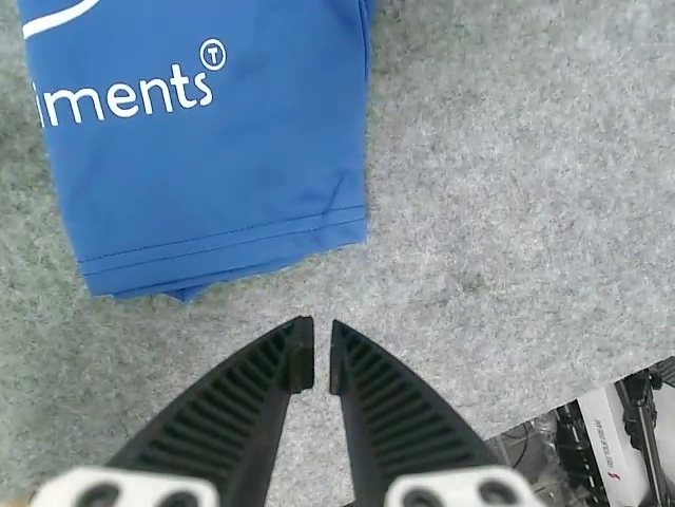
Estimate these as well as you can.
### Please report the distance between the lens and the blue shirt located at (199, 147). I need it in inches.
Maybe 8.4 in.

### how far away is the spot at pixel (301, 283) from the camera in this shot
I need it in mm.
I'd estimate 257 mm.

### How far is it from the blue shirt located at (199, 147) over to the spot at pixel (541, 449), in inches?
Straight line: 49.9 in.

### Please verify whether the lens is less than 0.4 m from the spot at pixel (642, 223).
yep

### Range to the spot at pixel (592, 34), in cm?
The camera is 25.1 cm from the spot at pixel (592, 34).

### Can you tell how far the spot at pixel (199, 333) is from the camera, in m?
About 0.254 m.

